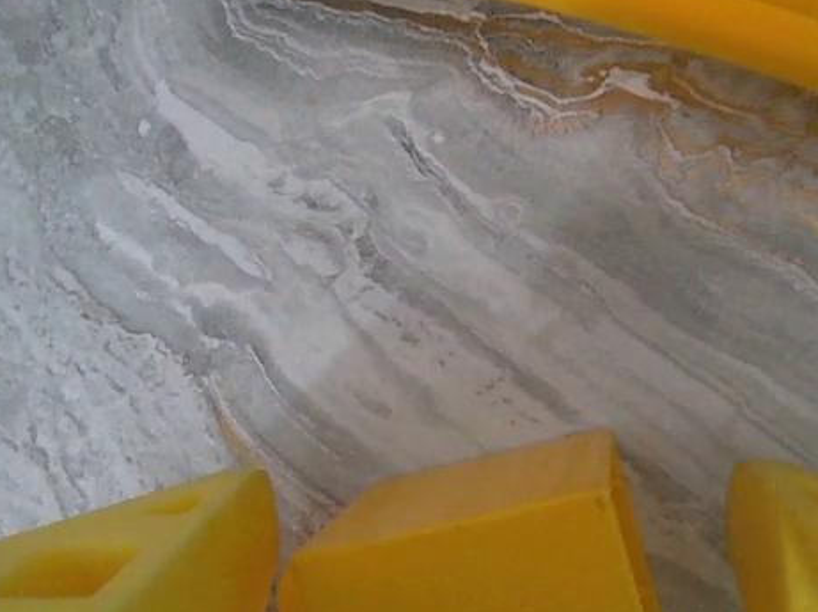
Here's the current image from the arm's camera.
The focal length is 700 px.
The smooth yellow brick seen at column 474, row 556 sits 17mm from the gripper's fingertips.
